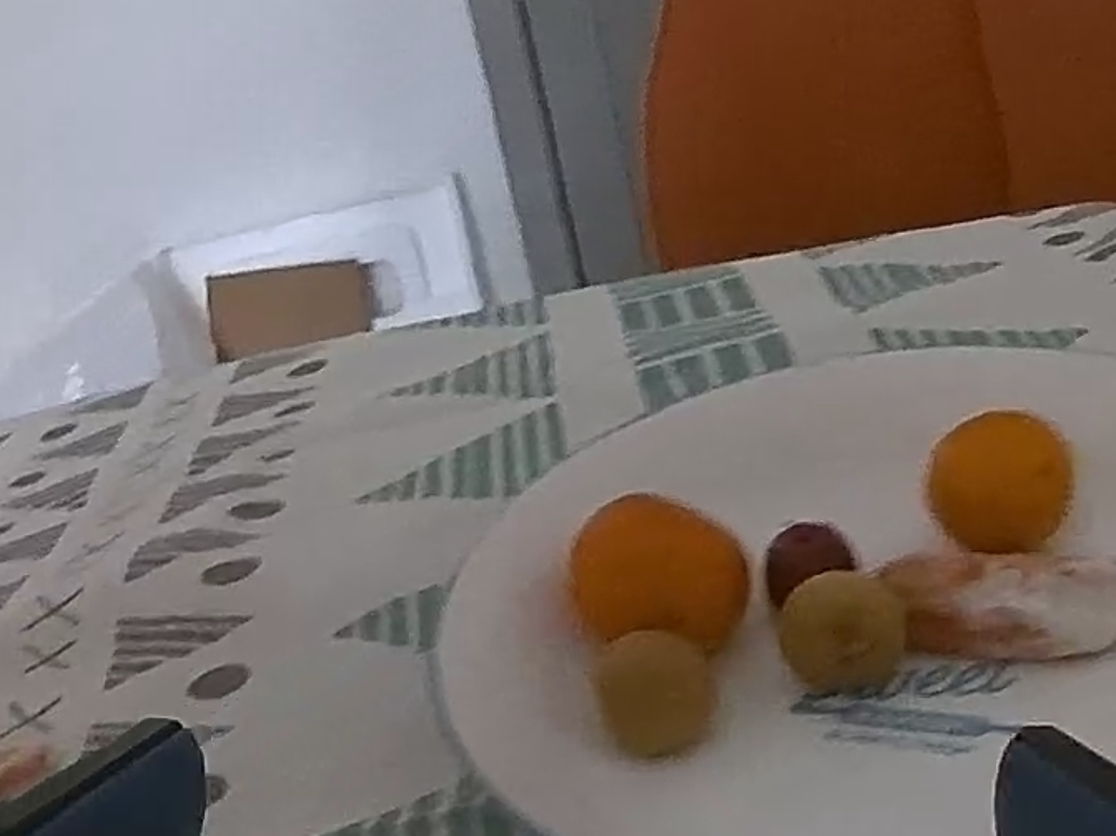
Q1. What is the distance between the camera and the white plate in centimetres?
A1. 24 centimetres.

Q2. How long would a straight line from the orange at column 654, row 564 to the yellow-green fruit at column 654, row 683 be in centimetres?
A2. 3 centimetres.

